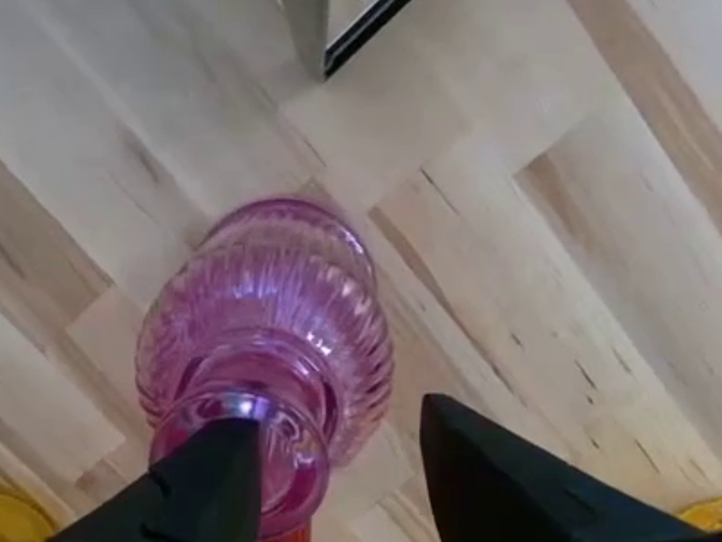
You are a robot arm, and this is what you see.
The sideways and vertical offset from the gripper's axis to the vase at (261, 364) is 1.6 centimeters to the left and 0.8 centimeters up.
